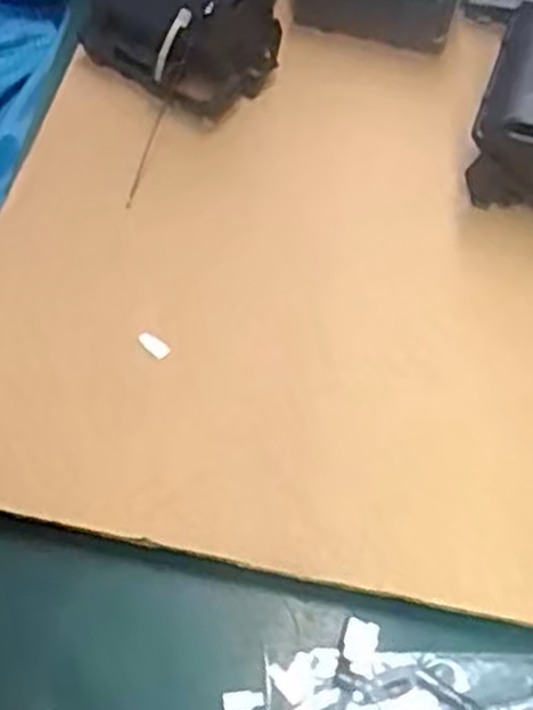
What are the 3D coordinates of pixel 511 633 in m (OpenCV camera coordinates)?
(0.065, 0.074, 0.245)

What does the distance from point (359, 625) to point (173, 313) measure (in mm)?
115

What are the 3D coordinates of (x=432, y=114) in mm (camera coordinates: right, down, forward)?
(65, -96, 356)

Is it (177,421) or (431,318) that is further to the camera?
(431,318)

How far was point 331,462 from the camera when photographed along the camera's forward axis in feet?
0.871

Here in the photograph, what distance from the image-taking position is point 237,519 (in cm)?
25.1

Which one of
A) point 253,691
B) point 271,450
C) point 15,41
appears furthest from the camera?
point 15,41

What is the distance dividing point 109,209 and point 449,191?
124mm

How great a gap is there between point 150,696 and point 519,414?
13.7 cm

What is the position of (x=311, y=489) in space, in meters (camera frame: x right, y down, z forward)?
(0.013, 0.039, 0.259)

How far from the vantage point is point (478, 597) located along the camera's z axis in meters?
0.242

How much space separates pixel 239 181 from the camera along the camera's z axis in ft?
1.096

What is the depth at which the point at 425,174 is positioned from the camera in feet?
1.100

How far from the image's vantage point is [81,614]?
24.1 centimetres

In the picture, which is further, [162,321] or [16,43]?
[16,43]

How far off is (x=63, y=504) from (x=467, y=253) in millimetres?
165

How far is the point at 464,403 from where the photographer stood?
11.03 inches

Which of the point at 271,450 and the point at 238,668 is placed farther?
the point at 271,450

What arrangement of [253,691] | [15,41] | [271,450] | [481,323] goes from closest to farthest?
[253,691]
[271,450]
[481,323]
[15,41]

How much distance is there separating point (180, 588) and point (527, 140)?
0.181m

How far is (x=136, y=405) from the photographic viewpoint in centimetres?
27.0

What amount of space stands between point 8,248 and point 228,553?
0.135 m

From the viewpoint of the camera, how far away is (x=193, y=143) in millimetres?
341
